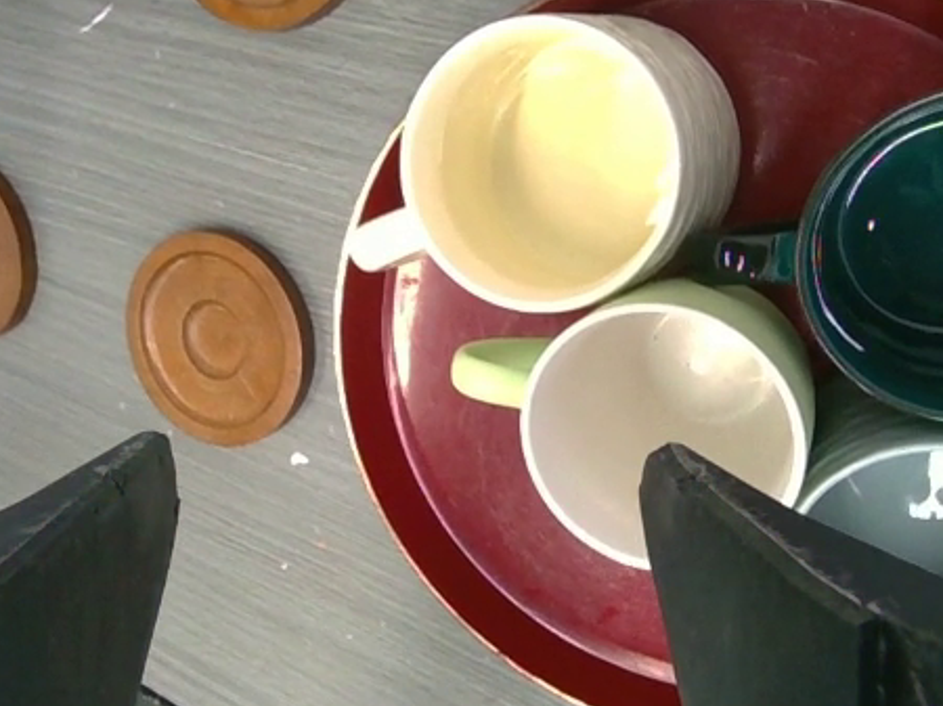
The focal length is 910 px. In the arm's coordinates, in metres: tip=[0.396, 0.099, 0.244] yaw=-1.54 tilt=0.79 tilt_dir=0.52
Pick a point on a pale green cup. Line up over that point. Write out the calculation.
Pale green cup: at (680, 367)
Where the gripper would land: (602, 327)
Offset right in the image: about 0.018 m
Offset up in the image: about -0.017 m
Image right, in the arm's axes = (cos(yaw), sin(yaw)) = (cos(-1.54), sin(-1.54)) = (0.031, -1.000)
Image up, in the arm's axes = (-sin(yaw), cos(yaw)) = (1.000, 0.031)
Move = offset right * image right + offset up * image up = 0.018 * (0.031, -1.000) + (-0.017) * (1.000, 0.031) = (-0.016, -0.019) m
Target = tip + move = (0.396, 0.099) + (-0.016, -0.019) = (0.380, 0.080) m
Length of the move = sqrt((-0.016)^2 + (-0.019)^2) = 0.025 m
Lined up already (within 0.02 m)? 0.025 >= 0.02, so no
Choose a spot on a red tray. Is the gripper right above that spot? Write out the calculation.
Red tray: at (832, 36)
Where the gripper would land: (602, 327)
Offset right in the image: about 0.054 m
Offset up in the image: about 0.091 m
Image right, in the arm's axes = (cos(yaw), sin(yaw)) = (cos(-1.54), sin(-1.54)) = (0.031, -1.000)
Image up, in the arm's axes = (-sin(yaw), cos(yaw)) = (1.000, 0.031)
Move = offset right * image right + offset up * image up = 0.054 * (0.031, -1.000) + 0.091 * (1.000, 0.031) = (0.093, -0.051) m
Target = tip + move = (0.396, 0.099) + (0.093, -0.051) = (0.489, 0.048) m
Length of the move = sqrt(0.093^2 + (-0.051)^2) = 0.106 m
Lined up (within 0.02 m)? 0.106 >= 0.02, so no
